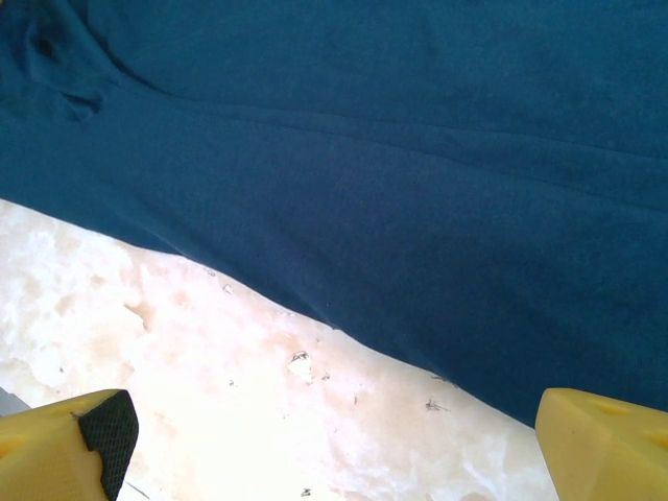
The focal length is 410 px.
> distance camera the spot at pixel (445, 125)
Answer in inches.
8.9 in.
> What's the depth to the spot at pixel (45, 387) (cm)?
25.7 cm.
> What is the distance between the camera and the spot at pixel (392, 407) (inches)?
7.9 in.
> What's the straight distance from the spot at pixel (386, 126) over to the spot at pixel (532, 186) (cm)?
8.5 cm.
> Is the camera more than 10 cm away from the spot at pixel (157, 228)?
Yes.
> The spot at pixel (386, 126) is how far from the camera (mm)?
233 mm.
